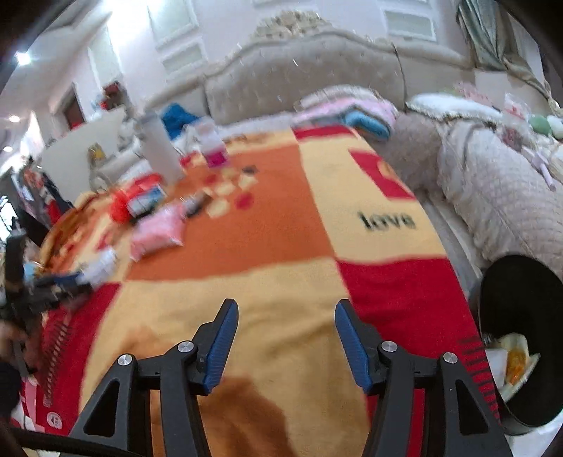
<question>Compared with the spot at x=195, y=153, is the beige sofa at pixel x=310, y=84 closer to the camera? Yes or no?</question>
<answer>No.</answer>
<question>Report the depth value at the blanket at pixel x=281, y=246. Use cm.</question>
<answer>19.7</answer>
<question>Need the farther of the spot at x=241, y=93 and the spot at x=314, y=152 from the camera.</question>
<answer>spot at x=241, y=93</answer>
<question>For this image, determine the depth of the spot at x=336, y=155. Use cm.</question>
<answer>32.9</answer>
<question>distance camera the spot at x=451, y=312
Use cm.</question>
<answer>11.9</answer>
<question>If you stretched a string from the beige sofa at pixel x=310, y=84 straight to the spot at x=241, y=93, how long would it be? Use cm.</question>
<answer>50.3</answer>
<question>Camera distance of the spot at x=195, y=347? Use cm.</question>
<answer>7.4</answer>
